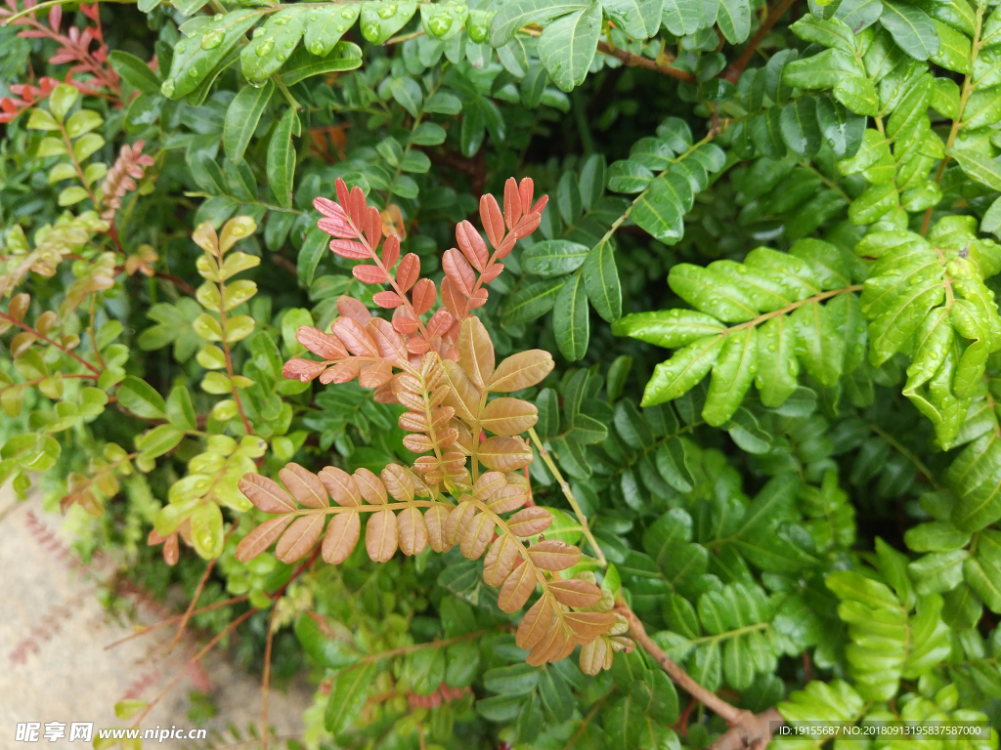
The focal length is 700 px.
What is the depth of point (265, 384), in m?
0.197
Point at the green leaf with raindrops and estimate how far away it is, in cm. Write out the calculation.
Pixel: (205, 51)
Edge pixels: (162, 93), (253, 10)
Size in pixels = √((253 - 162)² + (93 - 10)²) = 123 px
Physical size ≈ 2.7 cm
Distance = focal length · physical size / size in pixels = 700 · 2.7 / 123 = 15.4 cm
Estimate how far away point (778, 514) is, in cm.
20.8
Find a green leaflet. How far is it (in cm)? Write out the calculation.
Pixel: (668, 327)
Edge pixels: (612, 327), (724, 326)
Size in pixels = √((724 - 612)² + (327 - 326)²) = 112 px
Physical size ≈ 2.7 cm
Distance = focal length · physical size / size in pixels = 700 · 2.7 / 112 = 16.9 cm
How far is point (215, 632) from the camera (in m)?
0.288
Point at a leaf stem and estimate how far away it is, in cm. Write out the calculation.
Pixel: (569, 496)
Edge pixels: (530, 427), (607, 565)
Size in pixels = √((607 - 530)² + (565 - 427)²) = 158 px
Physical size ≈ 3.7 cm
Distance = focal length · physical size / size in pixels = 700 · 3.7 / 158 = 16.4 cm
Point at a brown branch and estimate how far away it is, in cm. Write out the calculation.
Pixel: (643, 62)
Edge pixels: (597, 47), (694, 79)
Size in pixels = √((694 - 597)² + (79 - 47)²) = 102 px
Physical size ≈ 2.6 cm
Distance = focal length · physical size / size in pixels = 700 · 2.6 / 102 = 17.8 cm
